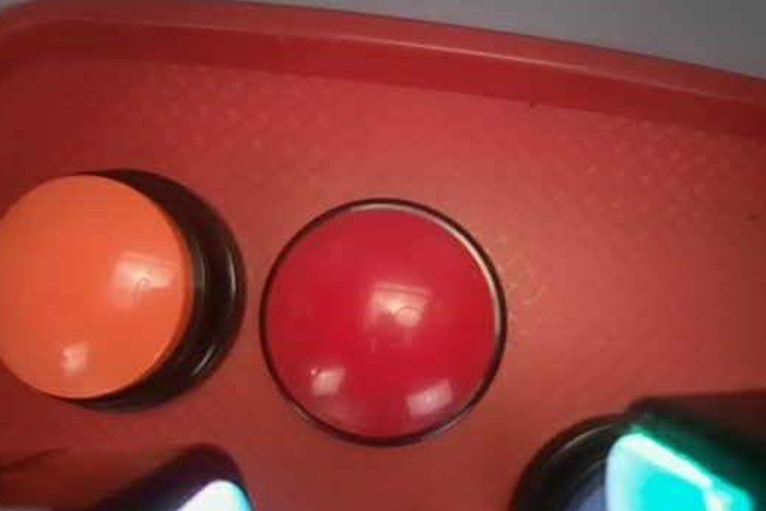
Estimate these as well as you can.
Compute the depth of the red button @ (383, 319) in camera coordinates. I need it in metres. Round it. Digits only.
0.15
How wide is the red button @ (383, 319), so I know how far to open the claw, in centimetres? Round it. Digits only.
7
